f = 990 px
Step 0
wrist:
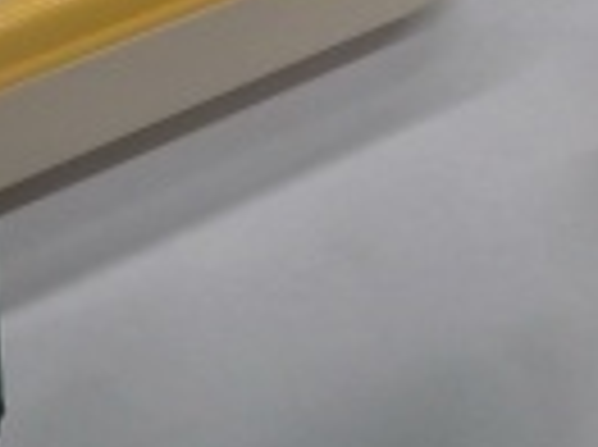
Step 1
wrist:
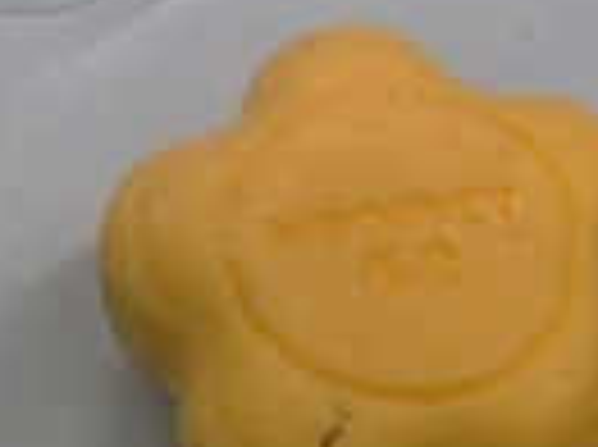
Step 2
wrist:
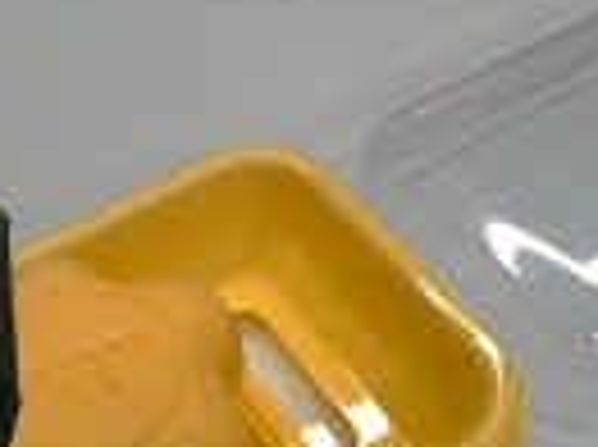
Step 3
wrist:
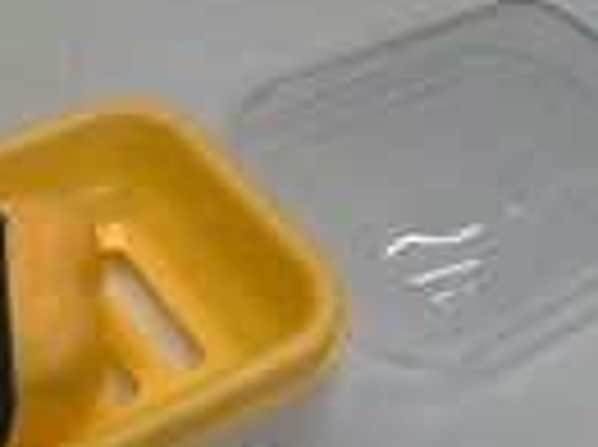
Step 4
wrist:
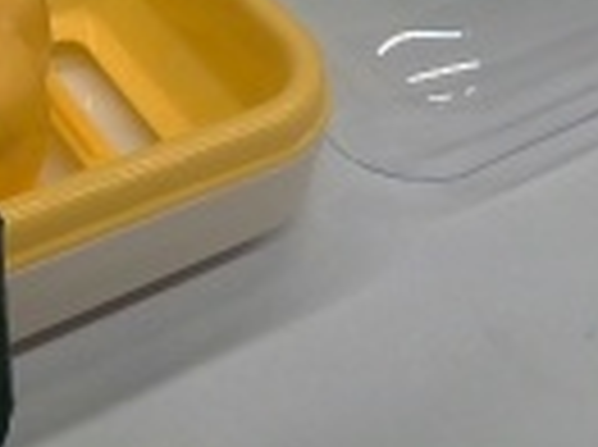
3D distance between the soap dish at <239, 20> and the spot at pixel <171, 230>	0.049 m
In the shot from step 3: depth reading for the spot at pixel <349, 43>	0.340 m
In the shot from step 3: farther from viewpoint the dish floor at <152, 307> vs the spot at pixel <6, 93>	The spot at pixel <6, 93>
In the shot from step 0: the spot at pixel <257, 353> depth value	0.141 m
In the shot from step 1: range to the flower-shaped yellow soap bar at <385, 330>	0.101 m
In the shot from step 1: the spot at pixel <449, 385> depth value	0.099 m
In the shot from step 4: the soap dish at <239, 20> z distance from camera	0.194 m
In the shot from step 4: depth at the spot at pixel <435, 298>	0.196 m
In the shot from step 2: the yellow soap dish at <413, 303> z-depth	0.201 m
